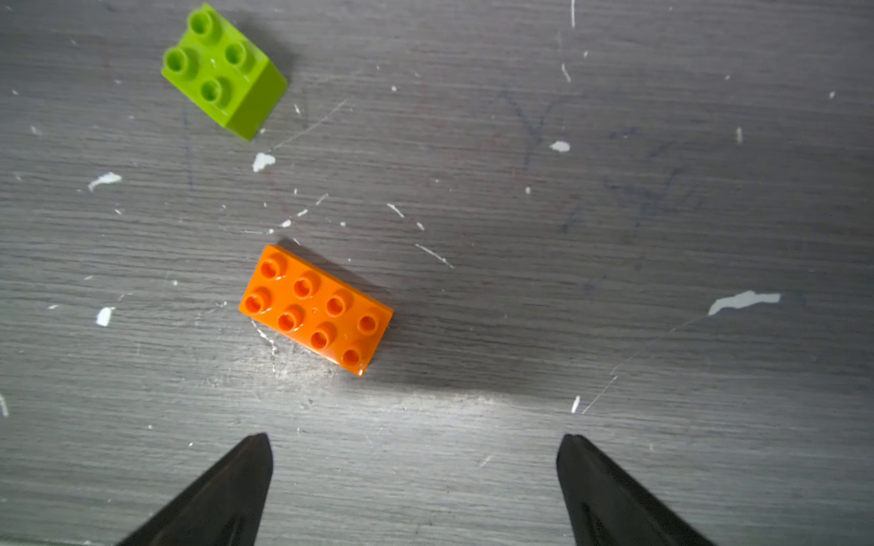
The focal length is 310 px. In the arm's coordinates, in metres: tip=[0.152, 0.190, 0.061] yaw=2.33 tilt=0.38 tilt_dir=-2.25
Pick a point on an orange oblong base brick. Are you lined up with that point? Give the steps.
Orange oblong base brick: pixel (302, 302)
Where the gripper would land: (432, 378)
Error right in the picture: about -0.057 m
Error up in the picture: about 0.036 m
Picture right, in the arm's axes = (cos(yaw), sin(yaw)) = (cos(2.33), sin(2.33)) = (-0.688, 0.725)
Picture up, in the arm's axes = (-sin(yaw), cos(yaw)) = (-0.725, -0.688)
Move = error right * picture right + error up * picture up = -0.057 * (-0.688, 0.725) + 0.036 * (-0.725, -0.688) = (0.013, -0.066) m
Target = tip + move = (0.152, 0.190) + (0.013, -0.066) = (0.165, 0.124) m
Length of the move = sqrt(0.013^2 + (-0.066)^2) = 0.067 m
Lined up (within 0.02 m)? 0.067 >= 0.02, so no
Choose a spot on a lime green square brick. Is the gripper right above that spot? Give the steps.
Lime green square brick: pixel (216, 67)
Where the gripper would land: (432, 378)
Error right in the picture: about -0.082 m
Error up in the picture: about 0.122 m
Picture right, in the arm's axes = (cos(yaw), sin(yaw)) = (cos(2.33), sin(2.33)) = (-0.688, 0.725)
Picture up, in the arm's axes = (-sin(yaw), cos(yaw)) = (-0.725, -0.688)
Move = error right * picture right + error up * picture up = -0.082 * (-0.688, 0.725) + 0.122 * (-0.725, -0.688) = (-0.032, -0.143) m
Target = tip + move = (0.152, 0.190) + (-0.032, -0.143) = (0.120, 0.047) m
Length of the move = sqrt((-0.032)^2 + (-0.143)^2) = 0.147 m
Lined up (within 0.02 m)? 0.147 >= 0.02, so no
